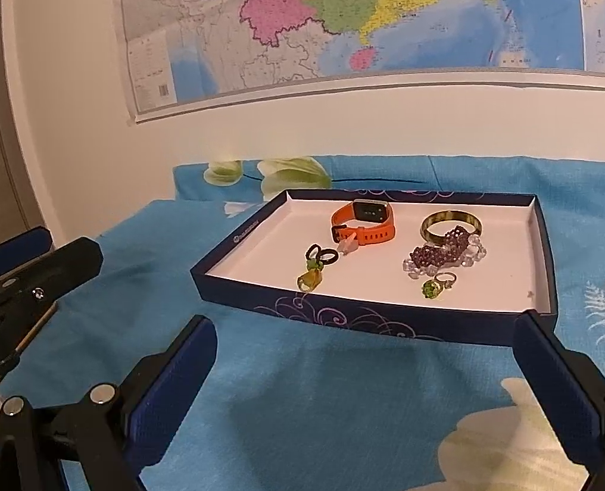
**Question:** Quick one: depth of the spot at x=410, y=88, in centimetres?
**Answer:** 40.7 cm

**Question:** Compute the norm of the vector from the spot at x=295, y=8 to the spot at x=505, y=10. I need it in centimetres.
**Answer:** 27.4 cm

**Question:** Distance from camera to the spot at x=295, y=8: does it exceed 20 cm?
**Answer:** yes

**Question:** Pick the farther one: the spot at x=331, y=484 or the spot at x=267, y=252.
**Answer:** the spot at x=267, y=252

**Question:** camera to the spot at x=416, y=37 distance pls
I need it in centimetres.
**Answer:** 36.9 cm

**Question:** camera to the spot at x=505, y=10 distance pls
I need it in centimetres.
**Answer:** 30.0 cm

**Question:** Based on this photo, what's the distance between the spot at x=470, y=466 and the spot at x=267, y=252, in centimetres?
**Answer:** 28.6 cm

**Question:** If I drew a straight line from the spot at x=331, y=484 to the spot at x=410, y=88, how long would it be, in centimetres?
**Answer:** 42.0 cm

